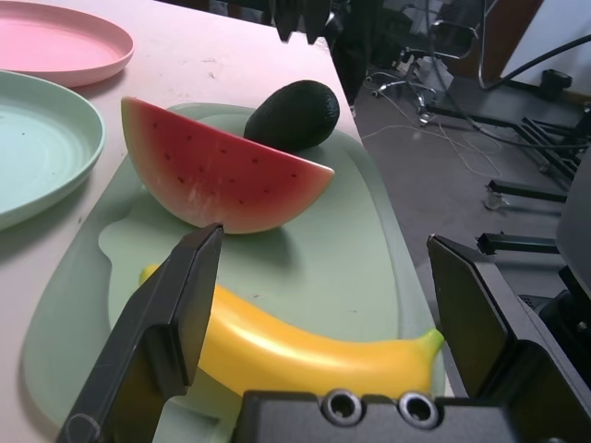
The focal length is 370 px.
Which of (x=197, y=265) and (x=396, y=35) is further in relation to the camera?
(x=396, y=35)

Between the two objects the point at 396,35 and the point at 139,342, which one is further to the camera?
the point at 396,35

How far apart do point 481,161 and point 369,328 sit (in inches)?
98.44

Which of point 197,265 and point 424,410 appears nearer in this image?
point 424,410

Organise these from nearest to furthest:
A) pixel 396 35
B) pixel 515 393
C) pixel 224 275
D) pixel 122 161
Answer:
pixel 515 393
pixel 224 275
pixel 122 161
pixel 396 35

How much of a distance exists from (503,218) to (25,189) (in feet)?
6.850

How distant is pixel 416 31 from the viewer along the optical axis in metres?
2.848

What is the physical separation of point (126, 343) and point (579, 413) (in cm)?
8.6

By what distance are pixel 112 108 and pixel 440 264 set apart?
334 mm

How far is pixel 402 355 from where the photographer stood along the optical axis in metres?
0.169

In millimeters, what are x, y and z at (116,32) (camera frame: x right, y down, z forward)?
(-212, -227, 429)

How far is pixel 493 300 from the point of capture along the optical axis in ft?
0.285

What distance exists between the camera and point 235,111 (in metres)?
0.386

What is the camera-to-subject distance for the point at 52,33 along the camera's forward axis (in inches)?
16.63

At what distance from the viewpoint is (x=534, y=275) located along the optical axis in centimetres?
157.9

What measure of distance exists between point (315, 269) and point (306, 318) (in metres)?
0.039

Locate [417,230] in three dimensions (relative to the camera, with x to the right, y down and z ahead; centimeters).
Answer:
(57.5, 3.3, 170.0)

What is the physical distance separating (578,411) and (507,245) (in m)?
1.681

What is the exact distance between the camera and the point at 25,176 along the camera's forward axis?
0.790ft

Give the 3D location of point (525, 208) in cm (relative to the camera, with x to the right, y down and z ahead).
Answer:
(129.0, -8.5, 201.1)

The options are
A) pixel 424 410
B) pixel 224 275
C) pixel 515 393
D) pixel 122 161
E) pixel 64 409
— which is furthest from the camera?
pixel 122 161

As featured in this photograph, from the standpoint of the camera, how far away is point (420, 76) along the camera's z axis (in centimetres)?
313.7

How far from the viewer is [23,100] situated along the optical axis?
11.58 inches
